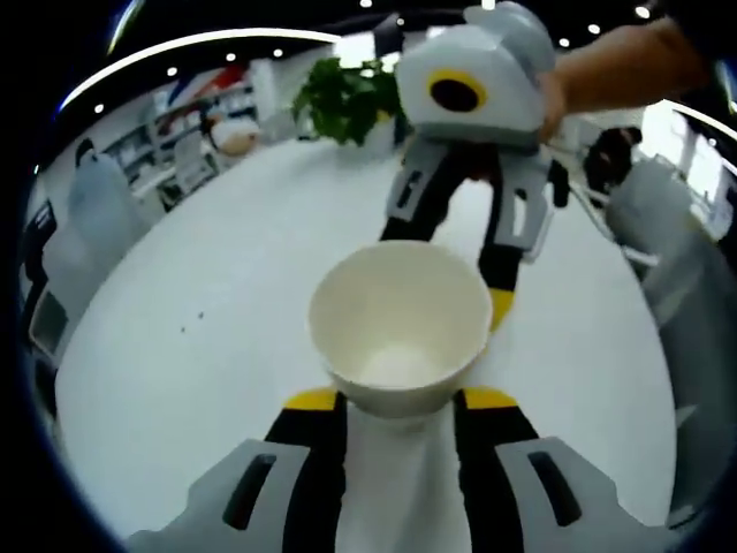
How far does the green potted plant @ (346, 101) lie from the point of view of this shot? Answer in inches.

16.6

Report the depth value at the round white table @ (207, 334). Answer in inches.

8.6

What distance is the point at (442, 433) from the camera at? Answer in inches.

6.1

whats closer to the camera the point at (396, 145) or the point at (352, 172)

point at (352, 172)

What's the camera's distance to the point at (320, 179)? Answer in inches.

19.9

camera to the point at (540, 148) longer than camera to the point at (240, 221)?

No

